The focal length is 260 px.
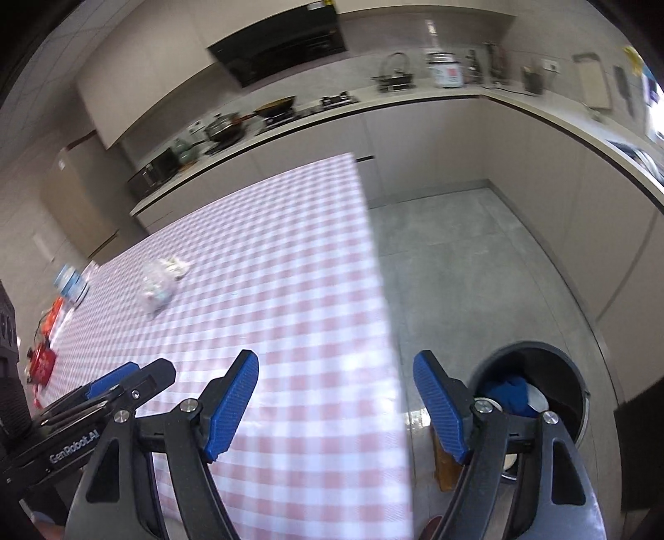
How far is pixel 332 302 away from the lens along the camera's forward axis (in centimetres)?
26.0

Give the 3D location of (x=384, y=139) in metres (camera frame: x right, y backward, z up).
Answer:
(0.326, -1.428, 0.946)

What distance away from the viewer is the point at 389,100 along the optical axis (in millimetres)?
1234

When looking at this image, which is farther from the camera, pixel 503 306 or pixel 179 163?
pixel 179 163

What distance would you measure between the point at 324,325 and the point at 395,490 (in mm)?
163

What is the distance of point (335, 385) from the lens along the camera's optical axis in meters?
0.201

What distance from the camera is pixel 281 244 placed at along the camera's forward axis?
361mm

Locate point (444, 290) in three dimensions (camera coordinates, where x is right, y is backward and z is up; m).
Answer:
(0.567, -1.221, -0.024)

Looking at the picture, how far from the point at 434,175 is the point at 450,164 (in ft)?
0.502

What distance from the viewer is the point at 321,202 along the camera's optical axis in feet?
1.330

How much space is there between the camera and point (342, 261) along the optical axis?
0.296m

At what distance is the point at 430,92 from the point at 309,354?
1705 millimetres

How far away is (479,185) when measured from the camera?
64.20 inches

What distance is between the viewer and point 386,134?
55.14 inches

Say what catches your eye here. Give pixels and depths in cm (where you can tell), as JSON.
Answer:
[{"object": "round dark trash bin", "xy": [535, 395], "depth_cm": 34.2}, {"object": "blue-and-white container", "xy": [72, 285]}]

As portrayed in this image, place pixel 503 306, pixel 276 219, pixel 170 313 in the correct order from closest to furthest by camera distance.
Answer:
pixel 170 313 → pixel 276 219 → pixel 503 306

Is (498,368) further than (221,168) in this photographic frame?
No

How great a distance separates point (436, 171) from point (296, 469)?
1.888 meters
